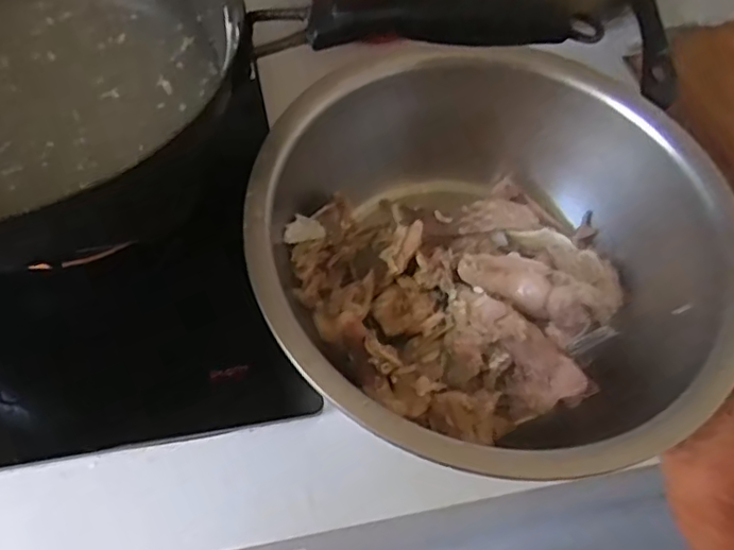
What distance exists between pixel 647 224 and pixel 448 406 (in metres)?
0.212

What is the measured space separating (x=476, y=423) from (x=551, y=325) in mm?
92

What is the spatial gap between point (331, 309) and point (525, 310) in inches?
5.49

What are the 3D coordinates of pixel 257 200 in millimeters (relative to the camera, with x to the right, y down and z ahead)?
(-69, -46, 391)

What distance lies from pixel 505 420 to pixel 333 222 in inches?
7.50

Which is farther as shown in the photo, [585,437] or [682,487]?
[585,437]

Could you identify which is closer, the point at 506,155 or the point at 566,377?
the point at 566,377

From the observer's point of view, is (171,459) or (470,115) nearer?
(171,459)

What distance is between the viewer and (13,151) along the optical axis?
381 millimetres

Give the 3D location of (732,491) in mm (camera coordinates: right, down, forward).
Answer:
(238, 141, 416)

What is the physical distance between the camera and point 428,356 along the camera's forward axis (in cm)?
43.9

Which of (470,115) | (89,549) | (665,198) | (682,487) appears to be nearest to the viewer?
(89,549)

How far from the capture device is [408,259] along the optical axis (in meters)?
0.453

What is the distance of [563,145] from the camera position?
1.688ft

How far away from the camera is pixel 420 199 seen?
0.565 metres

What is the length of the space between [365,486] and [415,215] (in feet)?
0.667

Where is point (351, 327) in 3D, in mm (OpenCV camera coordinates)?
(-12, 37, 440)

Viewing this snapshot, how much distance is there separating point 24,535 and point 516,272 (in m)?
0.373

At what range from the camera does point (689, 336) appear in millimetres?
438

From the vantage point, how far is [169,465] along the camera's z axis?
40.9cm

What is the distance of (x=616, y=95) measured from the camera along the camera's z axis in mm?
476

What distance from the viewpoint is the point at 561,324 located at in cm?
44.4

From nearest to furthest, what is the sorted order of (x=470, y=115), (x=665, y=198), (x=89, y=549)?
(x=89, y=549) < (x=665, y=198) < (x=470, y=115)
